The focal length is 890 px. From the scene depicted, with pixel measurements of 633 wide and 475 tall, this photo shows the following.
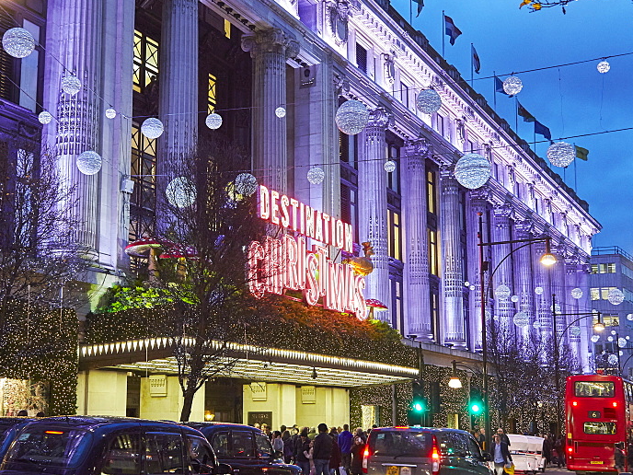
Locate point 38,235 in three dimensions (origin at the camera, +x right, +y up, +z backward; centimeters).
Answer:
(-699, 6, -2221)

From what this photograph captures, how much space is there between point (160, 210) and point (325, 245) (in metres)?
12.8

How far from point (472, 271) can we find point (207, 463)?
55.4m

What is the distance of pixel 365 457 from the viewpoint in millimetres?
19855

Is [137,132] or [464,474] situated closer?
[464,474]

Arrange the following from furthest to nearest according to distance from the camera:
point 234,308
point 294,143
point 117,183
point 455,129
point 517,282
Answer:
point 517,282 > point 455,129 > point 294,143 > point 117,183 > point 234,308

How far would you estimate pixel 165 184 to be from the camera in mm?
28644

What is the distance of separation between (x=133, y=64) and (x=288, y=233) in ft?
31.1

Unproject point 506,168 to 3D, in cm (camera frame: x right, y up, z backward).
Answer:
(1657, 598, -7844)

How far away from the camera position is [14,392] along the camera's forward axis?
85.2 ft

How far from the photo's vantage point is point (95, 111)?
2944 centimetres

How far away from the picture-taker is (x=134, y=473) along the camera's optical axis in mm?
11153

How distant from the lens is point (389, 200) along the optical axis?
183 feet

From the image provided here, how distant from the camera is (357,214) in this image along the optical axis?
5151 cm

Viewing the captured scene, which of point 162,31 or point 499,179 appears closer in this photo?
point 162,31

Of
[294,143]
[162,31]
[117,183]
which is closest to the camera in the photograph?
[117,183]

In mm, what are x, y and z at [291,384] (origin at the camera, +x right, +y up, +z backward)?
(-1187, -6882, -41785)

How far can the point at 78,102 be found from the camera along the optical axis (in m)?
28.9

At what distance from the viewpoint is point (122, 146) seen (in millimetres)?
30739

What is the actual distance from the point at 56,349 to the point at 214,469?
12421 millimetres

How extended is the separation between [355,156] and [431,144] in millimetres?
9190

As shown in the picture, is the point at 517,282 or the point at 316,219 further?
the point at 517,282

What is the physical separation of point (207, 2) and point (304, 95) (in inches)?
370
